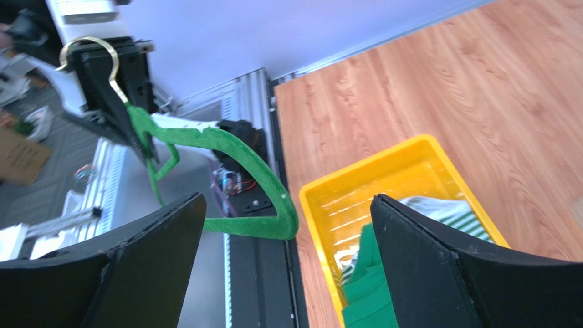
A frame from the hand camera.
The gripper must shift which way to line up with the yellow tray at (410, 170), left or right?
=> Right
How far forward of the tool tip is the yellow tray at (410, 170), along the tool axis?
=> 247 millimetres
